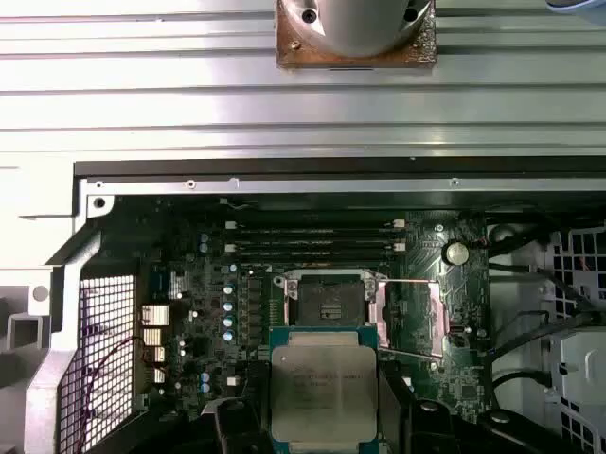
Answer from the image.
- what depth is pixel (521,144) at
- It's about 35.9 centimeters away.
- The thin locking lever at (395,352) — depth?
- About 33.0 centimeters from the camera.
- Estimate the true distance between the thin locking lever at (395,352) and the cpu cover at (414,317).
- Close to 3.5 centimeters.
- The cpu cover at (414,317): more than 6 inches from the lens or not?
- Yes
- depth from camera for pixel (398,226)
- About 32.6 centimeters from the camera.
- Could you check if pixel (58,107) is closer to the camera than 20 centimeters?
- No
